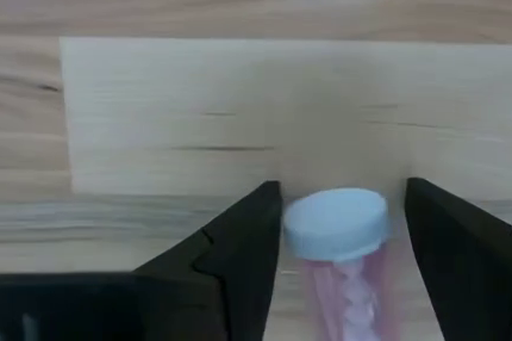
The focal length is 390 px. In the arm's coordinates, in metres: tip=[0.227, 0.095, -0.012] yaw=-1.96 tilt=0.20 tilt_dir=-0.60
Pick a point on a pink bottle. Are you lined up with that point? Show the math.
Pink bottle: at (338, 219)
Going straight down, the gripper lands at: (341, 197)
Offset right in the image ≈ -0.001 m
Offset up in the image ≈ -0.005 m
Image right, in the arm's axes = (cos(yaw), sin(yaw)) = (cos(-1.96), sin(-1.96)) = (-0.379, -0.925)
Image up, in the arm's axes = (-sin(yaw), cos(yaw)) = (0.925, -0.379)
Move = offset right × image right + offset up × image up = -0.001 × (-0.379, -0.925) + (-0.005) × (0.925, -0.379) = (-0.004, 0.003) m
Target = tip + move = (0.227, 0.095) + (-0.004, 0.003) = (0.223, 0.098) m
Distance to move = √((-0.004)² + 0.003²) = 0.005 m
Lined up (within 0.02 m)? 0.005 < 0.02, so yes
